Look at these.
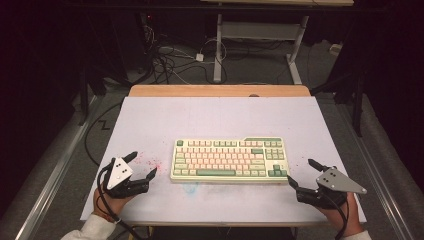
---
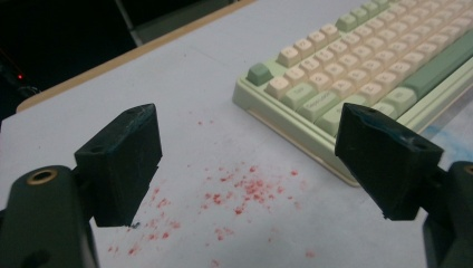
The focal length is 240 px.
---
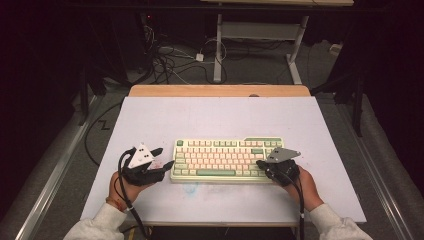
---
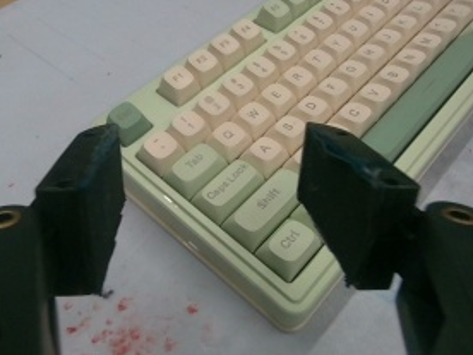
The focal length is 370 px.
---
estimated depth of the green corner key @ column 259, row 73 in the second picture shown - 21.2 centimeters.
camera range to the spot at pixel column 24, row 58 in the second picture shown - 139.6 centimeters.
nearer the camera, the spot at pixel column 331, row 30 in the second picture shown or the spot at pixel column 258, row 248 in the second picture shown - The spot at pixel column 258, row 248 in the second picture shown.
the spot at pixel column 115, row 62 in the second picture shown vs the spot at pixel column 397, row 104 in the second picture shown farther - The spot at pixel column 115, row 62 in the second picture shown.
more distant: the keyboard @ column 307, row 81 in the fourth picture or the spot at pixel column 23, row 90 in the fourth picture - The spot at pixel column 23, row 90 in the fourth picture.
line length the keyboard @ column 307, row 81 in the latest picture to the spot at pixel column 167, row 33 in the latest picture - 14.3 centimeters.
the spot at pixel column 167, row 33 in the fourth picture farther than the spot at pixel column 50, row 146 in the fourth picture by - 7.0 centimeters.
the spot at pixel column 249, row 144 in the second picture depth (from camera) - 20.7 centimeters.
